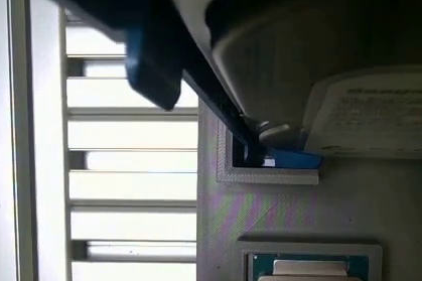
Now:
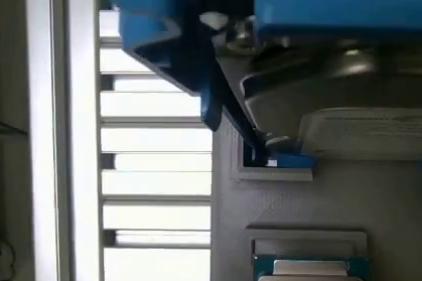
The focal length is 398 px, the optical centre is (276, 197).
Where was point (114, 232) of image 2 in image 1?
[85, 243]
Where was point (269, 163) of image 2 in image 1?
[265, 163]
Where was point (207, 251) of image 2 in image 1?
[193, 264]
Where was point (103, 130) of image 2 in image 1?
[70, 123]
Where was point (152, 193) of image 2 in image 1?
[128, 197]
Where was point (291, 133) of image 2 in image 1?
[293, 121]
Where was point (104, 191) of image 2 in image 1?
[71, 195]
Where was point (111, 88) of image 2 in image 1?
[81, 74]
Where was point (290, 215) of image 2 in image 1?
[290, 223]
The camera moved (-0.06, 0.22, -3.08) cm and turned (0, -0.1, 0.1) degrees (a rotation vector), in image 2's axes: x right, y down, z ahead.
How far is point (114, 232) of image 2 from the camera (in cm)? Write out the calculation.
In image 1: (85, 243)
Lens distortion: small
Without the rotation = (85, 243) rotated by (0, 0.1, -0.1) degrees = (86, 243)
Parallax in x = 86 − 114 = -28 px
Pixels from centre = 86 − 276 = -190 px
Depth = (focal length × move right − pixels from centre × move ahead) / parallax = (398 × (-0.06) − (-190) × (-3.08)) / (-28) = (-23.88 − 585.2) / (-28) = -609.08 / (-28) = 21.8 cm
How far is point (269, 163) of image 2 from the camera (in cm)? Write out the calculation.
In image 1: (265, 163)
Lens distortion: small
Without the rotation = (265, 163) rotated by (0, 0.1, -0.1) degrees = (266, 163)
Parallax in x = 266 − 269 = -3 px, too small to triangulate
Depth ≈ 19.2 cm
